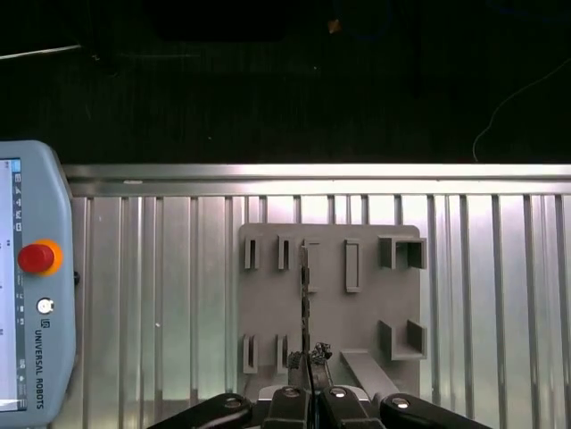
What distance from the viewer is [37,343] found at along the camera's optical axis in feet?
1.18

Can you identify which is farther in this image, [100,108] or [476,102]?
[476,102]

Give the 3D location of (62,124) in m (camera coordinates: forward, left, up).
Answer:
(1.198, 0.758, 0.324)

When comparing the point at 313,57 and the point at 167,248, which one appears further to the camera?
the point at 313,57

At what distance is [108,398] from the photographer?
39.4 centimetres

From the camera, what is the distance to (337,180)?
417 millimetres

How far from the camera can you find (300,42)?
1260 millimetres

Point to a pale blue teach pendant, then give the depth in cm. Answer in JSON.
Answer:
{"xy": [27, 296], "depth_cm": 36.1}

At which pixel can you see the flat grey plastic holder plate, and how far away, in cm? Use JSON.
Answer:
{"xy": [375, 305], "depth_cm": 40.3}

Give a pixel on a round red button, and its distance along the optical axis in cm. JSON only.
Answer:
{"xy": [38, 257], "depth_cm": 34.3}

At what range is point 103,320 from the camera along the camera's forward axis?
0.40 m

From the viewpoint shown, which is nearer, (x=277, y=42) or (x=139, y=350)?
(x=139, y=350)

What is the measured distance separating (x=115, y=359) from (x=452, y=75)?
138.6cm

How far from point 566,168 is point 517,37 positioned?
3.953ft

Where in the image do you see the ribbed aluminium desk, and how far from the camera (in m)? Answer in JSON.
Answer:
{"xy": [179, 313], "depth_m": 0.401}

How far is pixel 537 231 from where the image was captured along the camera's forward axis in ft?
1.39

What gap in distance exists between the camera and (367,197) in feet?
1.37

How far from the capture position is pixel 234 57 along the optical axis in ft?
4.07

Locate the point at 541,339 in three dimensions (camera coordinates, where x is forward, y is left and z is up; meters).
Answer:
(0.416, -0.306, -0.143)

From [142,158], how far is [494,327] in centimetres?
112.9

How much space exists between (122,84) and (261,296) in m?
1.12
